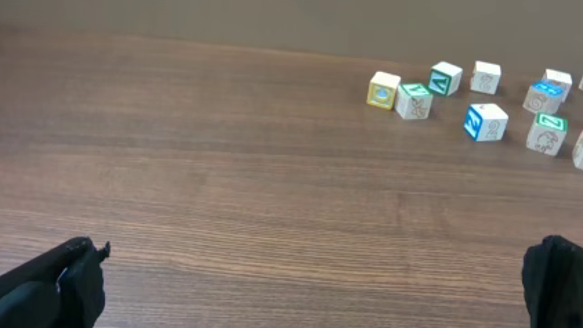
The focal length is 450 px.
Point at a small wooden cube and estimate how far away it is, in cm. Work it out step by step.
Pixel: (486, 118)
Edge pixels: (486, 104), (486, 140)
Size in the image = 140 - 104 = 36 px
Physical size ≈ 3.8 cm
Distance from the camera = focal length · physical size / size in the image = 450 · 3.8 / 36 = 47.5 cm
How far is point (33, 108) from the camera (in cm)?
44.3
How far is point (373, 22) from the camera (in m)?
0.608
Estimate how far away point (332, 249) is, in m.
0.324
